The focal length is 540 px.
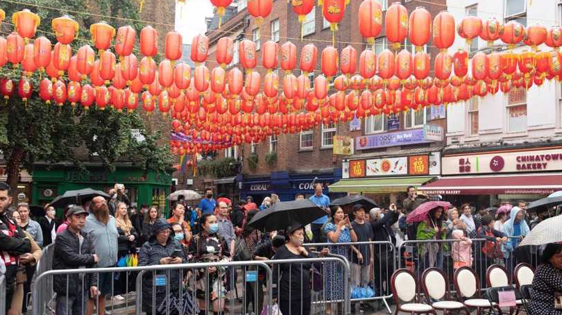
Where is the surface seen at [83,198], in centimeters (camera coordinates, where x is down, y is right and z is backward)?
(77, -368, -1004)

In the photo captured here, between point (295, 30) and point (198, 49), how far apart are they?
70.2 feet

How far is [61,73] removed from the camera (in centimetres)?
1254

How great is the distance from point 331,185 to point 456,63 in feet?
55.2

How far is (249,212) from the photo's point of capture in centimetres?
965

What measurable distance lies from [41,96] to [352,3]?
18567 mm

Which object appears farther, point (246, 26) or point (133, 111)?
point (246, 26)

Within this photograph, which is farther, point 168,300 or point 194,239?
point 194,239

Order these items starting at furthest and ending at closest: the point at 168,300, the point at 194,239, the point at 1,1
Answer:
the point at 1,1
the point at 194,239
the point at 168,300

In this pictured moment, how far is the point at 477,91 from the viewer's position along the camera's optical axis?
14812 millimetres

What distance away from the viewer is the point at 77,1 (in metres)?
21.7

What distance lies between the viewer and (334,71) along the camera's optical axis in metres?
12.5

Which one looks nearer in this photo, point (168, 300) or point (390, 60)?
point (168, 300)

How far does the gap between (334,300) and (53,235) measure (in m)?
7.40

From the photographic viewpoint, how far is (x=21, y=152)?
795 inches

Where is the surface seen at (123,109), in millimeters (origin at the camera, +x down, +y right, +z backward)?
(-2001, -6646, -22656)

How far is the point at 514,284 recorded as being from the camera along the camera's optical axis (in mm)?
9734

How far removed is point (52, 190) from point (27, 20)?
18.7m

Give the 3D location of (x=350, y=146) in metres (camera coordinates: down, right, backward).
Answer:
(-0.55, 3.55, -27.52)

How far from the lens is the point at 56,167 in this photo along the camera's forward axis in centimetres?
2709

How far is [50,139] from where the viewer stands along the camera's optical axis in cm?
2052

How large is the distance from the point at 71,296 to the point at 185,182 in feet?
122

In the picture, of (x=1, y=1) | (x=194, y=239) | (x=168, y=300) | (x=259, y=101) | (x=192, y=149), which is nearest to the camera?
(x=168, y=300)
